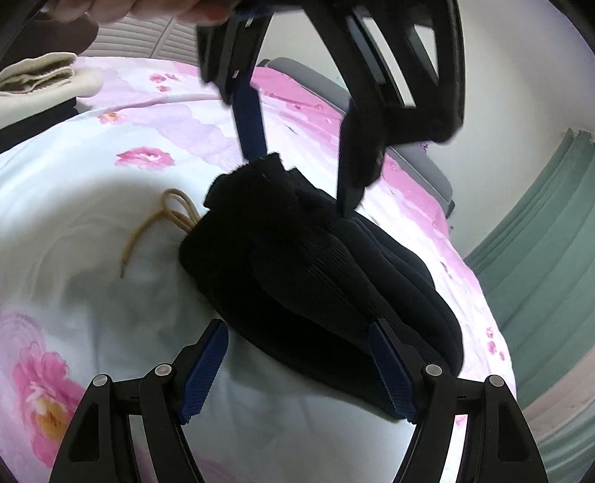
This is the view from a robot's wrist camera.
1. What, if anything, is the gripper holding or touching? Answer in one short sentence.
The upper gripper appears to be touching the dark folded garment on the bed.
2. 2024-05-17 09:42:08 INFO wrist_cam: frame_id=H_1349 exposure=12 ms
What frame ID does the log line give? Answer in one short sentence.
The frame ID is H_1349.
3. How far from the camera would you say point (x=191, y=434) is in millimetres? A rough figure will do. Format: JSON
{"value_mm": 86}
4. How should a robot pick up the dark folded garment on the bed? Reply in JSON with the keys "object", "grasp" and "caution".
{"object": "dark folded garment", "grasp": "close the fingers gently around a thick fold of the fabric and lift slowly", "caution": "avoid pinching the bedsheet underneath or snagging the loose cord"}
5. I want to know how far the tan drawstring at (x=176, y=220) is from point (x=327, y=411). (Unit: millimetres) A rough figure will do. Format: JSON
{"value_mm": 194}
6. What depth would a depth sensor at the camera report for the tan drawstring at (x=176, y=220) in millimetres? A rough figure will do. Format: JSON
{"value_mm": 182}
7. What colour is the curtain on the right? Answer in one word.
Green
